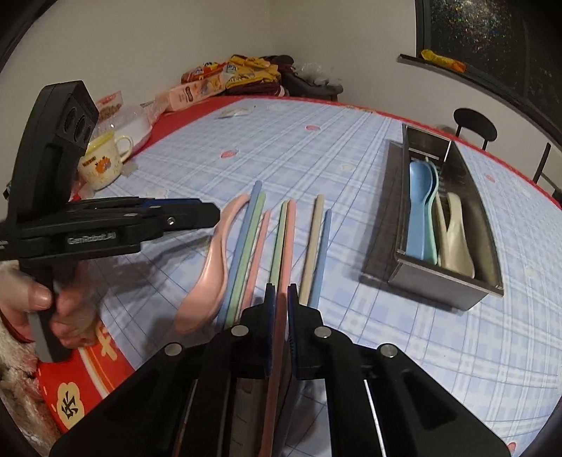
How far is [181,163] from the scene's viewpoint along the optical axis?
310mm

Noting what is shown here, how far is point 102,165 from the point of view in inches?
10.56

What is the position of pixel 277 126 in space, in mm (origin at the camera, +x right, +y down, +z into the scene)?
(-4, -203, 374)

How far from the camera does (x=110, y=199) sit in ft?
0.450

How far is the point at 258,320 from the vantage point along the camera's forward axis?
0.089 metres

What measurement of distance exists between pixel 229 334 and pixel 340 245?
0.417ft

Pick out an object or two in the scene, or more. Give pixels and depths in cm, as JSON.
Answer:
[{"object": "pink chopstick", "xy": [289, 243], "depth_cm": 17.9}, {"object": "chopsticks", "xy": [246, 242], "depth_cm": 18.7}, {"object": "metal tray", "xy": [453, 292], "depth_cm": 11.4}, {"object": "table", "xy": [423, 340], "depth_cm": 11.4}, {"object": "printed cup", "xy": [102, 165], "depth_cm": 26.8}, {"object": "blue spoon", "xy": [418, 211], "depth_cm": 17.0}]

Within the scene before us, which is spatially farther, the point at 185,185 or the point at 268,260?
the point at 185,185

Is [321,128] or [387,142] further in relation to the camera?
[321,128]

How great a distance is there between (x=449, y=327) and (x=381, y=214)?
4.99 inches

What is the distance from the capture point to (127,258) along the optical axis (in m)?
0.184

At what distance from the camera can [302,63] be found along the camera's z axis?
866mm

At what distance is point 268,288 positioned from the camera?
116 mm

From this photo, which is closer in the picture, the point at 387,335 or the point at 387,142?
the point at 387,335

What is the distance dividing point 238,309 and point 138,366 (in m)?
0.094

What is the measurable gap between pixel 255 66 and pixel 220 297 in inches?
42.05

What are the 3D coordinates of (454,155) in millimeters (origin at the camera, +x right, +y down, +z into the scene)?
(263, -118, 231)

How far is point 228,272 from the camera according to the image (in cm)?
16.8
